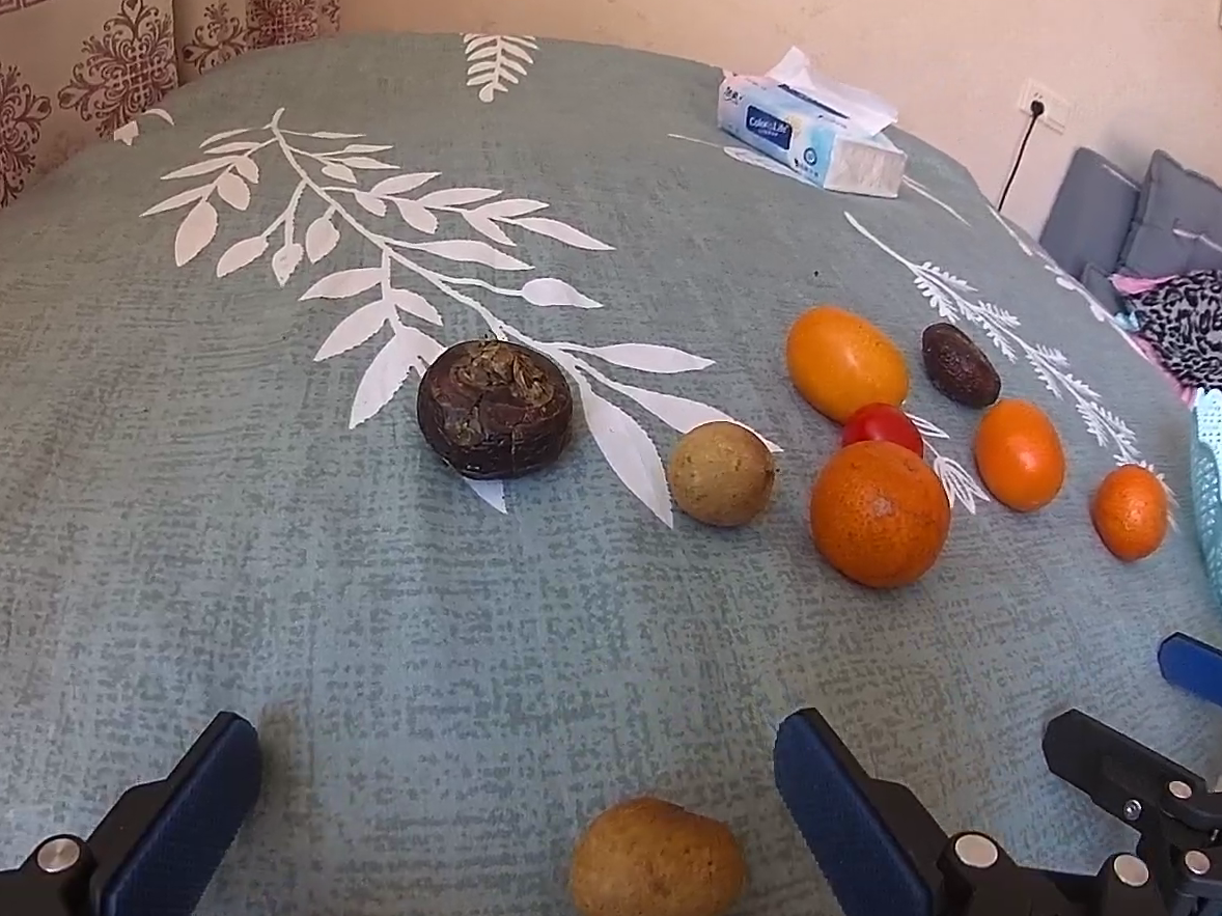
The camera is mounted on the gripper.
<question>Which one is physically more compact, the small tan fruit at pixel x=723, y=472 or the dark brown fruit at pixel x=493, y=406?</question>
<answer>The small tan fruit</answer>
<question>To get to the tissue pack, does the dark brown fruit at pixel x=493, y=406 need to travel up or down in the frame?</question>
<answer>Up</answer>
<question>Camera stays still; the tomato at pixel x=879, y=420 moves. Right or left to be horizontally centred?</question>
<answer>Left</answer>
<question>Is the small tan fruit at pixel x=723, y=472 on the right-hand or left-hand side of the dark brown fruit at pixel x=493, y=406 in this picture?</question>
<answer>Right</answer>
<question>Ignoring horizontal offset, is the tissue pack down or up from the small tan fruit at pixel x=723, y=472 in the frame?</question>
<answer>Up</answer>
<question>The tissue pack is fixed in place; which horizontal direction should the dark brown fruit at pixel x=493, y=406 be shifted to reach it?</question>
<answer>Right</answer>
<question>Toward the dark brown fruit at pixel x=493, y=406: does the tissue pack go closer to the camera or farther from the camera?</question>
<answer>Closer</answer>
